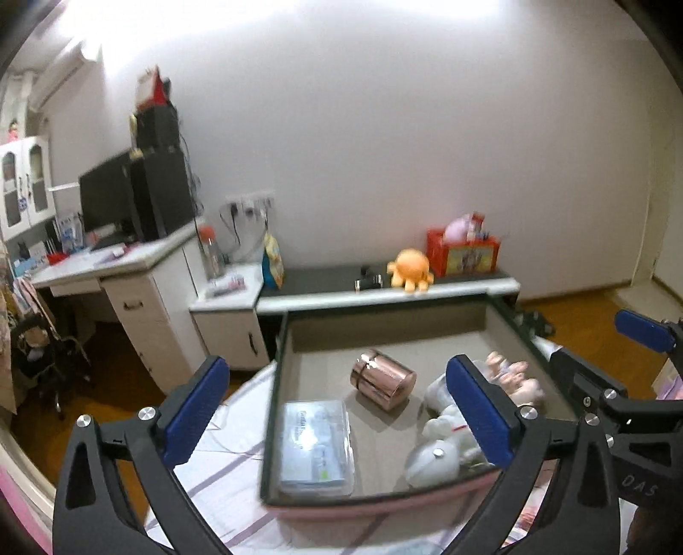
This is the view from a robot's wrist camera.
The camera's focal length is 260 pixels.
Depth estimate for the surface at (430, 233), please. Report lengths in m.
1.216 meters
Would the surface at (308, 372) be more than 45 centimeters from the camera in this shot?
no
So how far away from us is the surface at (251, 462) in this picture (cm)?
19.2 centimeters
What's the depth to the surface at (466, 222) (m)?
1.082 meters
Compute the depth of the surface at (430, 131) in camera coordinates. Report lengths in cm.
103.2 centimeters
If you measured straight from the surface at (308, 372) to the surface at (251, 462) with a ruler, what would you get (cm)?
12.8 centimeters
